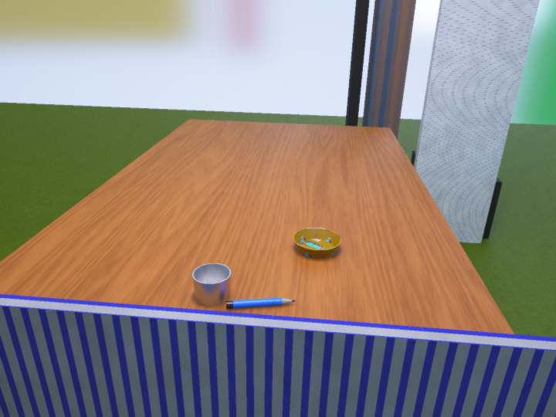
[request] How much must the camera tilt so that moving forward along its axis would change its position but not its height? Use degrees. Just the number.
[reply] 24
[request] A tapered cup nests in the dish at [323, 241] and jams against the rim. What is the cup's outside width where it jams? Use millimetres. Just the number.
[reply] 105
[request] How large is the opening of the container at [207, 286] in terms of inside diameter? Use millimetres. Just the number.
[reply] 67
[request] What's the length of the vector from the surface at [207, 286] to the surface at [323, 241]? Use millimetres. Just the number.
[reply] 350
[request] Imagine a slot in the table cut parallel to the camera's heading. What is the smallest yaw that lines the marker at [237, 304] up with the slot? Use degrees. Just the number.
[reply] 82
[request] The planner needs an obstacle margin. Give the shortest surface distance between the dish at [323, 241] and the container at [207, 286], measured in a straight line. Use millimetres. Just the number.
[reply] 195
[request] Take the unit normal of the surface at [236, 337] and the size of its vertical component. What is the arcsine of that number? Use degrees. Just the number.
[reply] 0
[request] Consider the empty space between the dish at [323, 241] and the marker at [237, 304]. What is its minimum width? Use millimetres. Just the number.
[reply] 161
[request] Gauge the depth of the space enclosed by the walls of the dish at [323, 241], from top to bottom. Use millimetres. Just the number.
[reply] 24
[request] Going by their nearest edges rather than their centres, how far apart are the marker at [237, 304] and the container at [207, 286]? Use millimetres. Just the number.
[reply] 7
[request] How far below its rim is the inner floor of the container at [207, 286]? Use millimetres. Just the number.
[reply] 49
